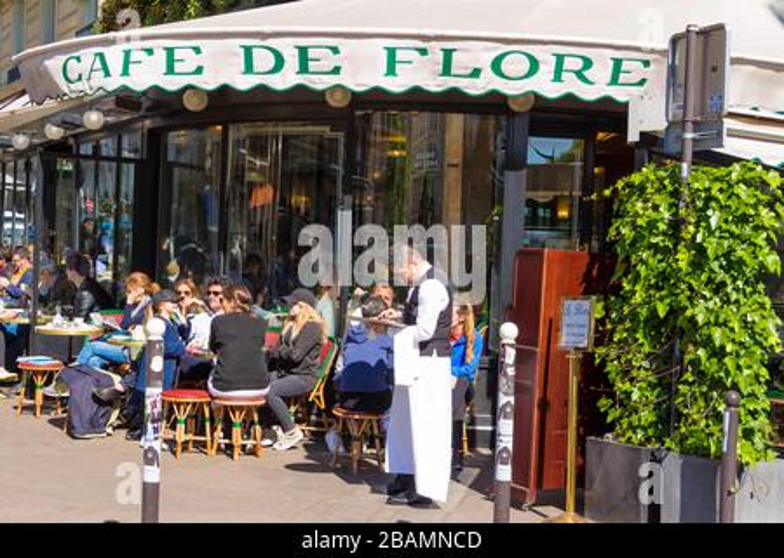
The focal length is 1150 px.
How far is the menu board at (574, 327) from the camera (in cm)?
703.9
